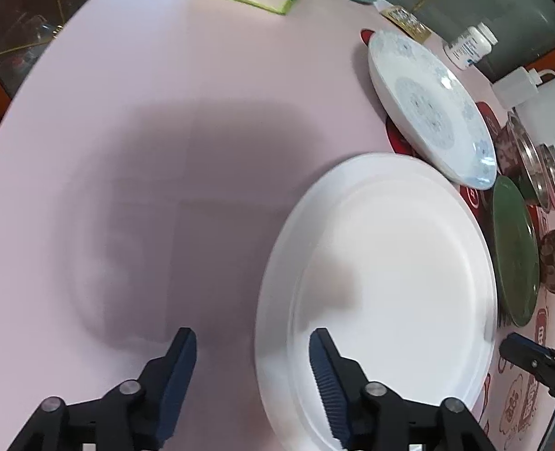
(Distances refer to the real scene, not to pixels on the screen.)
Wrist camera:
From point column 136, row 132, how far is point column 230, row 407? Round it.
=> roughly 0.16 metres
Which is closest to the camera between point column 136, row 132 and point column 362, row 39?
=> point column 136, row 132
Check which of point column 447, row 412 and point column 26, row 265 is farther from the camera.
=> point column 26, row 265
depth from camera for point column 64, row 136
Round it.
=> roughly 0.12 metres
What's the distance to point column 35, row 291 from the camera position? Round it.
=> roughly 0.10 metres
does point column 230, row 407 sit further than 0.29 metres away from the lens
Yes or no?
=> no
